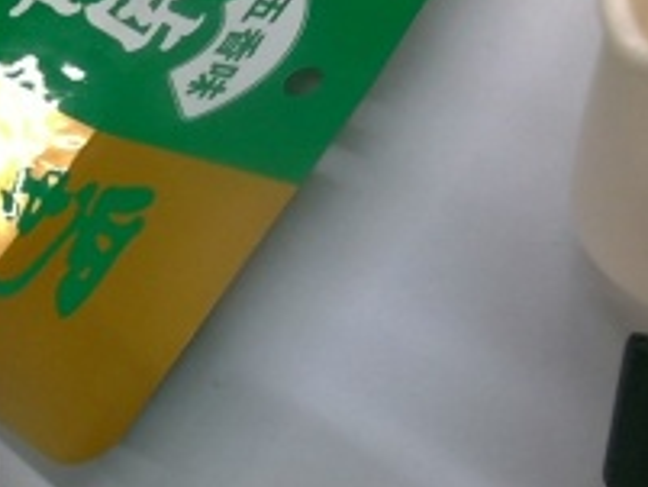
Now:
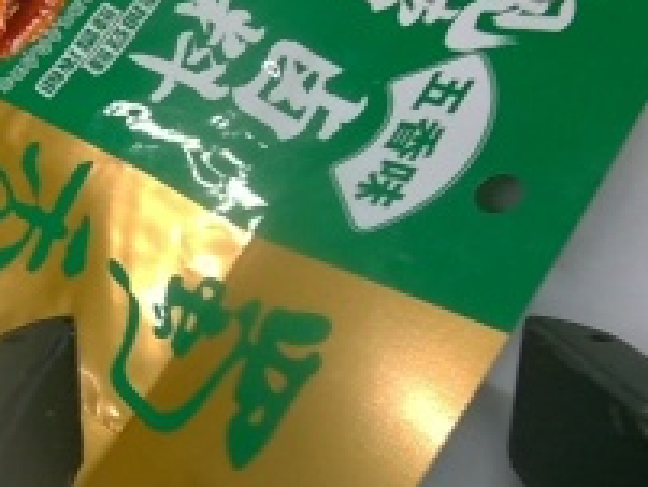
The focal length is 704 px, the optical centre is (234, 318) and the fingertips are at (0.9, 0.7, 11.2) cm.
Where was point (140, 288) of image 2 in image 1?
out of view
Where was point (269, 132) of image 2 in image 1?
[116, 44]
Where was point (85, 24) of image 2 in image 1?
out of view
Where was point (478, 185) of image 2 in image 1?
[287, 77]
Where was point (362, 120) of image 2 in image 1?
[199, 33]
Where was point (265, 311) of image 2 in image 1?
[101, 189]
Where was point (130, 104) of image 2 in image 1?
out of view
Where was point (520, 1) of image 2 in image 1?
out of view
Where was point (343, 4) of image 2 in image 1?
out of view
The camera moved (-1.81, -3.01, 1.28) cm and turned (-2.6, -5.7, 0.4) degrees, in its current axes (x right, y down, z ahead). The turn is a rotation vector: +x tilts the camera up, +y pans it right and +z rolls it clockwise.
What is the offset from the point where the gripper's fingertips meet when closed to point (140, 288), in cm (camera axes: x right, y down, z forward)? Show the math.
Match in image 1: out of view, so can't triangulate
Depth ≈ 13.6 cm
Right of the camera = (x - centre x) × depth / focal length = (140 - 234) × 13.6 / 704 = -1.8 cm
Down from the camera = (y - centre y) × depth / focal length = (288 - 318) × 13.6 / 704 = -0.6 cm
Offset = (right, down, depth) - fingertips = (-1.8, -0.6, 13.6) - (0.9, 0.7, 11.2) = (-2.7, -1.3, 2.4) cm
Between the fingers? no
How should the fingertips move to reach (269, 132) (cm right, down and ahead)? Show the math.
Match in image 1: (116, 44)
Lens distortion: small
With the camera's turn undone = (116, 44) rotated by (2.6, 5.7, -0.4) degrees = (184, 11)
Parallax in y = 11 - 132 = -121 px
Pixels from centre = 11 - 318 = -307 px
Depth = (focal length × move down - pixels from centre × move ahead) / parallax = (704 × (-3.01) - (-307) × 1.28) / (-121) = (-2119.04 - (-392.96)) / (-121) = -1726.08 / (-121) = 14.3 cm
Right of the camera = (x - centre x) × depth / focal length = (269 - 234) × 14.3 / 704 = 0.7 cm
Down from the camera = (y - centre y) × depth / focal length = (132 - 318) × 14.3 / 704 = -3.8 cm
Offset = (right, down, depth) - fingertips = (0.7, -3.8, 14.3) - (0.9, 0.7, 11.2) = (-0.2, -4.5, 3.1) cm
Between the fingers? no
